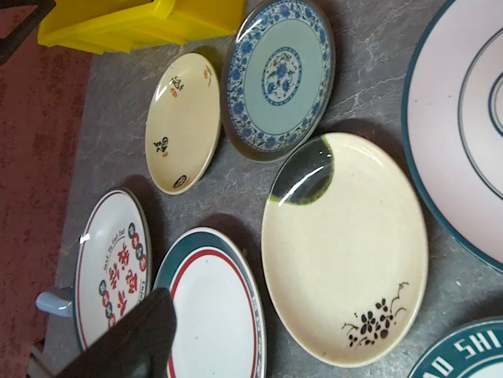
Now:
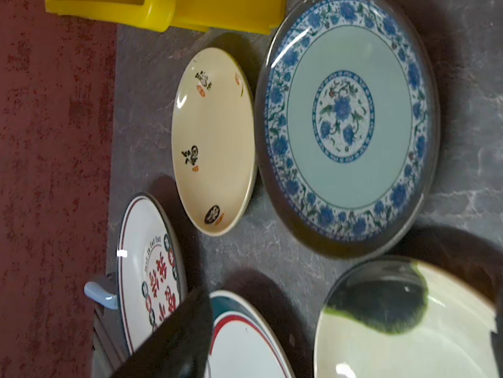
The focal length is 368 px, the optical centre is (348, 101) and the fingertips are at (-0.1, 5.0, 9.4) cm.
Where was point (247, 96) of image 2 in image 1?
[215, 81]
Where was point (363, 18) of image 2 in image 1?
[294, 13]
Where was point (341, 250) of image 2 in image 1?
[281, 153]
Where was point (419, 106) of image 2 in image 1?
[326, 53]
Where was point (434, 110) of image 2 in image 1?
[332, 47]
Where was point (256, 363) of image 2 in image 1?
[216, 289]
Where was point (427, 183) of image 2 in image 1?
[327, 97]
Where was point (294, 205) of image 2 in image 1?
[248, 142]
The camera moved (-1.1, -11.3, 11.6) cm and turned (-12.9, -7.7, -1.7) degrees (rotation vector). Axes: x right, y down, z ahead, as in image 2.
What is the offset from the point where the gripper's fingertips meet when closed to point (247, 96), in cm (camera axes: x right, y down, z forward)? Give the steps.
Match in image 1: (215, 81)
Lens distortion: small
With the camera's turn undone = (215, 81) rotated by (12.9, 7.7, 1.7) degrees = (267, -6)
Parallax in y = -6 - 96 = -102 px
Pixels from centre = -6 - 101 = -107 px
Depth = (focal length · move down - pixels from centre · move ahead) / parallax = (368 · (-11.3) - (-107) · 11.6) / (-102) = (-4158.4 - (-1241.2)) / (-102) = -2917.2 / (-102) = 28.6 cm
Right of the camera = (x - centre x) · depth / focal length = (247 - 348) · 28.6 / 368 = -7.8 cm
Down from the camera = (y - centre y) · depth / focal length = (96 - 101) · 28.6 / 368 = -0.4 cm
Offset = (right, down, depth) - fingertips = (-7.8, -0.4, 28.6) - (-0.1, 5.0, 9.4) = (-7.7, -5.4, 19.2) cm
Would the fingertips close on that exact spot? no
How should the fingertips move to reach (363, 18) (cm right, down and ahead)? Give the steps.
Match in image 1: (294, 13)
Lens distortion: small
With the camera's turn undone = (294, 13) rotated by (12.9, 7.7, 1.7) degrees = (346, -81)
Parallax in y = -81 - 18 = -99 px
Pixels from centre = -81 - 101 = -182 px
Depth = (focal length · move down - pixels from centre · move ahead) / parallax = (368 · (-11.3) - (-182) · 11.6) / (-99) = (-4158.4 - (-2111.2)) / (-99) = -2047.2 / (-99) = 20.7 cm
Right of the camera ≈ 0.9 cm
Down from the camera ≈ -4.4 cm
Offset = (right, down, depth) - fingertips = (0.9, -4.4, 20.7) - (-0.1, 5.0, 9.4) = (1.0, -9.4, 11.3) cm
Would the fingertips close on that exact spot? no
